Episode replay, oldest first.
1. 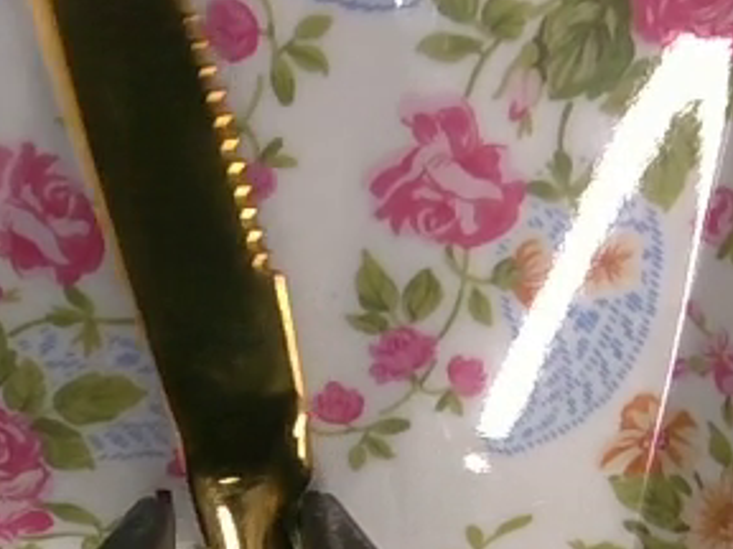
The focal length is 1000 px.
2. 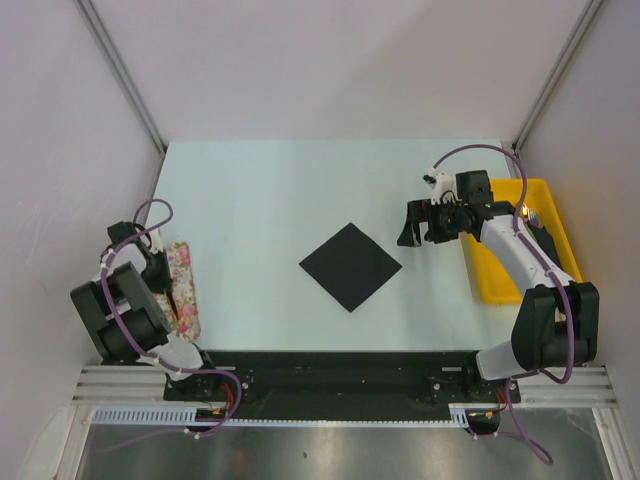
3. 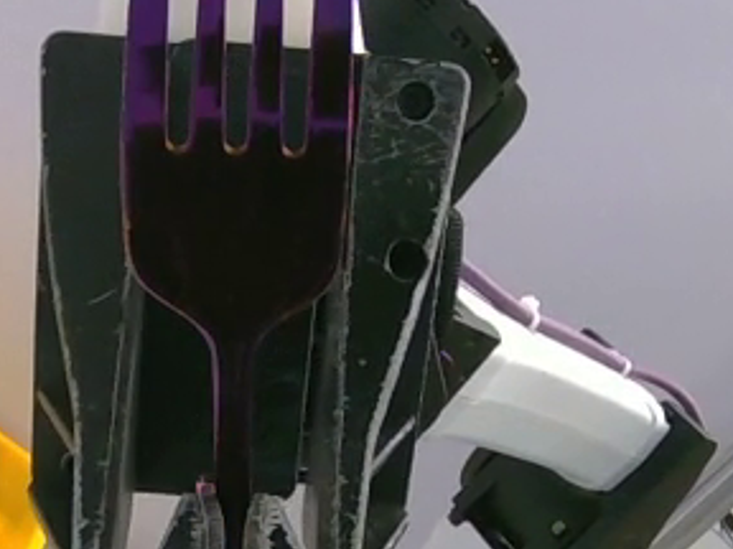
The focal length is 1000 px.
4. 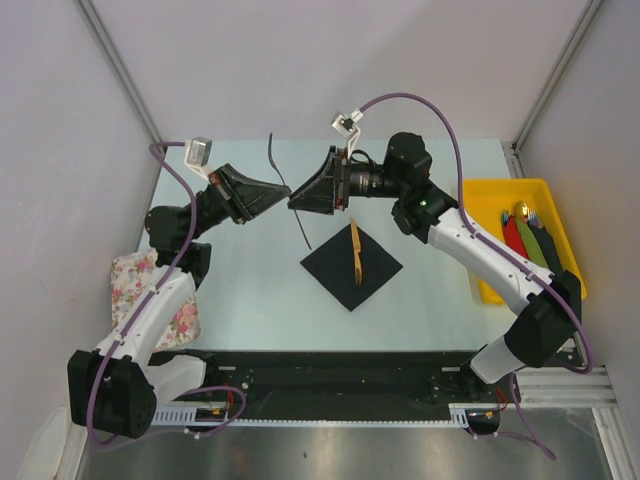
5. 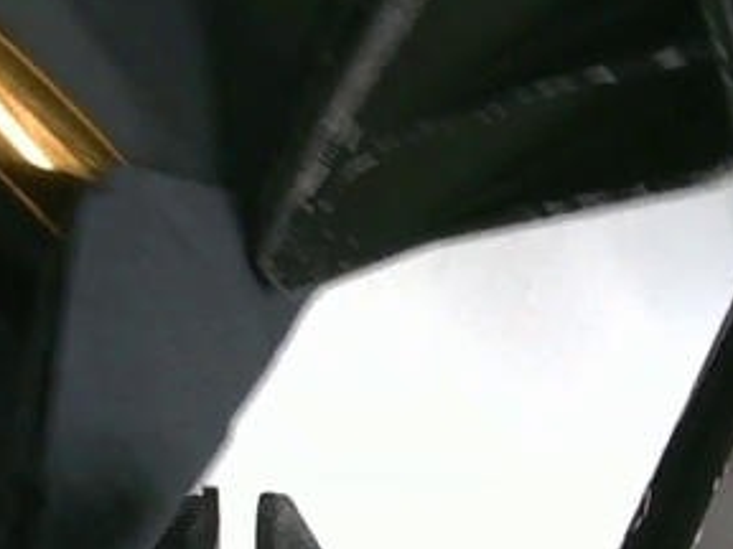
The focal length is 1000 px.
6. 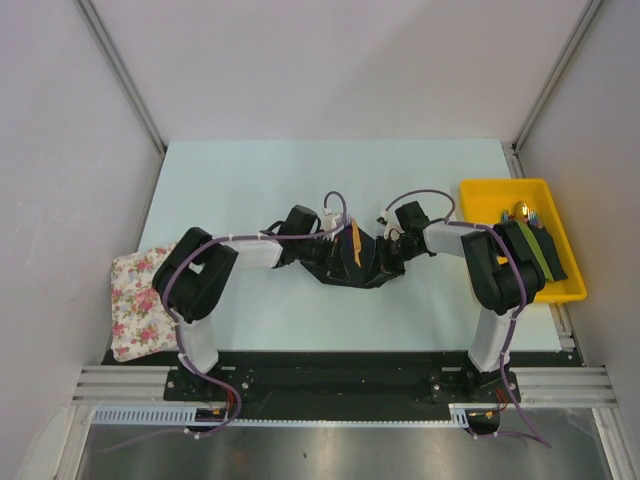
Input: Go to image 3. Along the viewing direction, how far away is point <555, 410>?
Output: 47.6 centimeters.
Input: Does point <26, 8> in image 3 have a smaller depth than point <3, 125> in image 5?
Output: No.
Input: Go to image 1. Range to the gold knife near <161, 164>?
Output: 11.9 centimeters.
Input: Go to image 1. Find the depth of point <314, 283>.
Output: 13.3 centimeters.
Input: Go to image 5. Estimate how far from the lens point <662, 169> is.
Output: 16.2 centimeters.
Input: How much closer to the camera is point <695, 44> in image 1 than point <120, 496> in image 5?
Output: 2.9 centimeters.
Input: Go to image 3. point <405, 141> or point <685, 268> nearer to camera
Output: Point <405, 141>.
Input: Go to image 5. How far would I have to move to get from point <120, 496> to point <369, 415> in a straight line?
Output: 7.0 centimeters.
